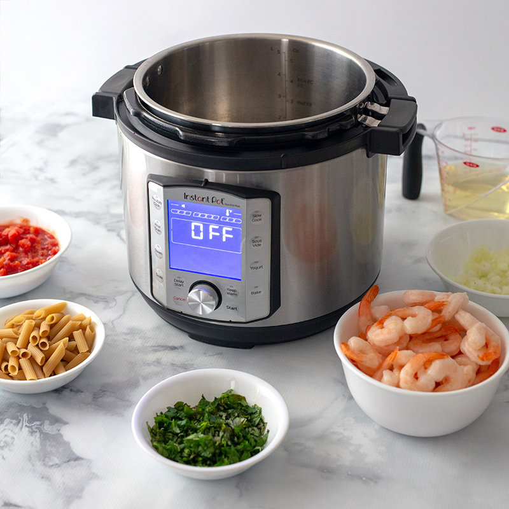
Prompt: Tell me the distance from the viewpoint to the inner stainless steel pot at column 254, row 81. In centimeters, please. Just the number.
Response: 104.5

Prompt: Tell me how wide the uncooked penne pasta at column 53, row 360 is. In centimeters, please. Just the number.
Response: 0.9

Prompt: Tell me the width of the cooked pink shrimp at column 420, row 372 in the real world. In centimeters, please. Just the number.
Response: 3.8

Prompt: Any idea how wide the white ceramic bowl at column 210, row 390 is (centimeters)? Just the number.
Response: 13.1

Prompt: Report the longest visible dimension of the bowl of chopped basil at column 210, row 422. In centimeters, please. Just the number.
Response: 13.0

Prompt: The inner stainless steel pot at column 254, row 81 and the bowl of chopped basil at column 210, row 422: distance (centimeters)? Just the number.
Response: 38.1

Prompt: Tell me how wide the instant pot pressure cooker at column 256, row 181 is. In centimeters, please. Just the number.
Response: 27.5

